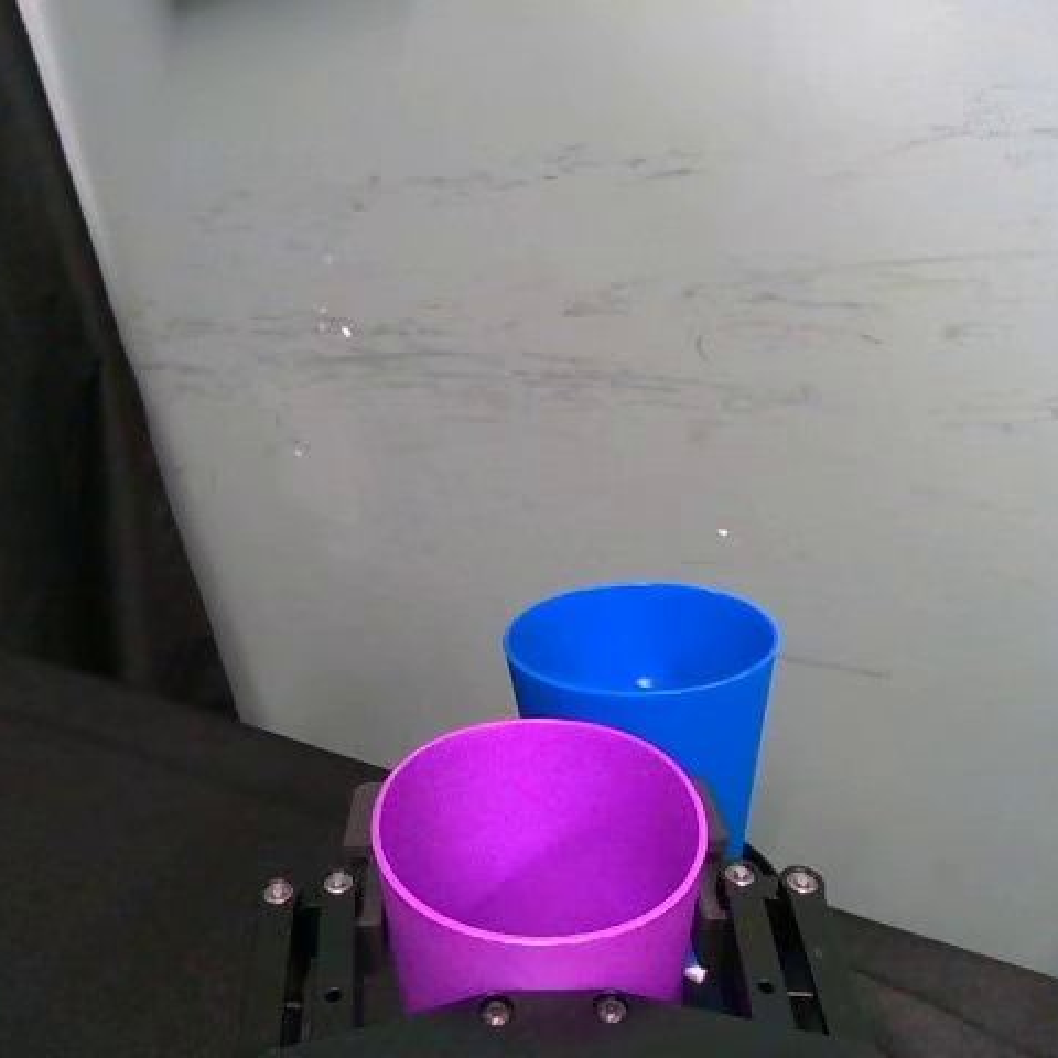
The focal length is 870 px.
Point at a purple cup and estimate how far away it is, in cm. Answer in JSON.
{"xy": [538, 882], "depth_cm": 16.4}
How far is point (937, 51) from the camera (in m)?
0.437
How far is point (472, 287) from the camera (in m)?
0.644
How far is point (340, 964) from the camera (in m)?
0.127
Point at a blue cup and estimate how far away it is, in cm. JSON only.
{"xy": [646, 673], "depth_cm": 23.1}
